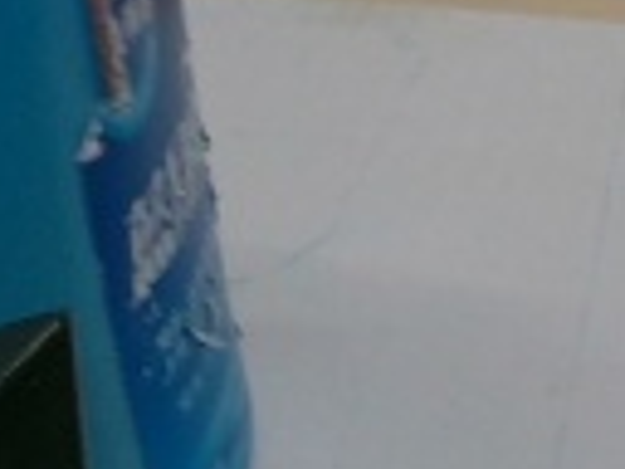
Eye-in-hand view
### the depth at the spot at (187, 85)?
16.5 centimetres from the camera.

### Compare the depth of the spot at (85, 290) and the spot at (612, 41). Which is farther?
That's the spot at (612, 41).

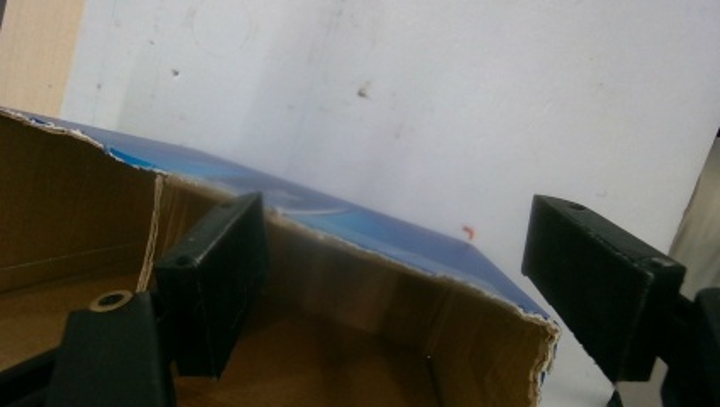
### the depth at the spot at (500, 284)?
16.1 centimetres from the camera.

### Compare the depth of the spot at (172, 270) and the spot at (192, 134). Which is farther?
That's the spot at (192, 134).

